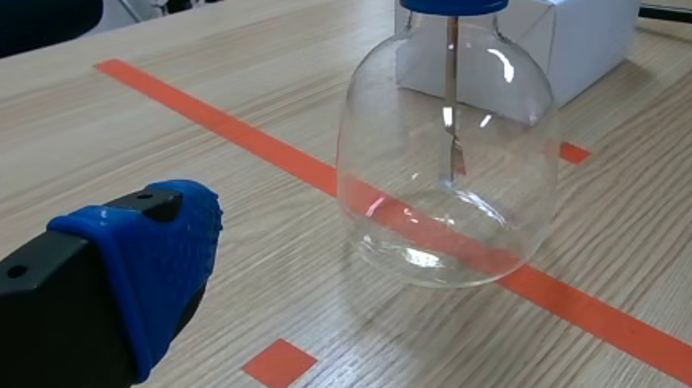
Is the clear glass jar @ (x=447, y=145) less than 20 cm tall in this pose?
Yep.
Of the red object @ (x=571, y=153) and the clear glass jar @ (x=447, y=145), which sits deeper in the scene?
The red object.
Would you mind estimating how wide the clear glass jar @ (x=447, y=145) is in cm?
8.3 cm.
